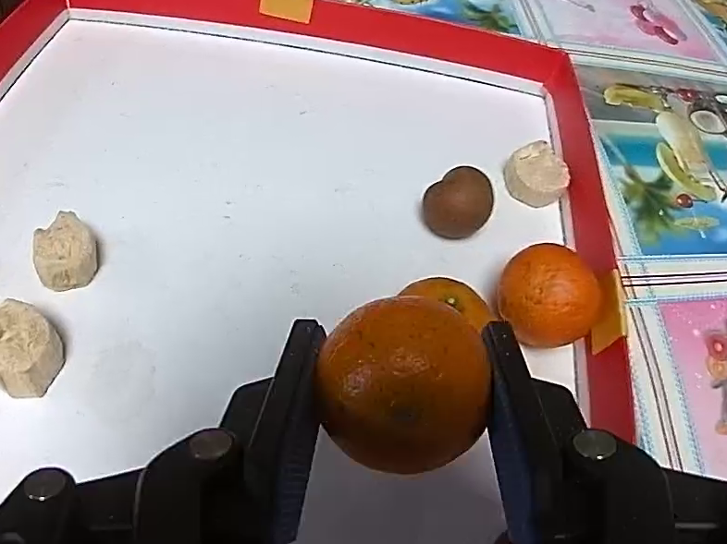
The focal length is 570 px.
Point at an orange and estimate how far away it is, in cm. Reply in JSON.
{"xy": [402, 382], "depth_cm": 9.4}
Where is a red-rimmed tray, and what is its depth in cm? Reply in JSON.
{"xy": [188, 4], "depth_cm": 24.2}
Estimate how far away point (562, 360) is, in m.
0.170
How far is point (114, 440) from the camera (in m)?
0.131
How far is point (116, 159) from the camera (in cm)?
19.4
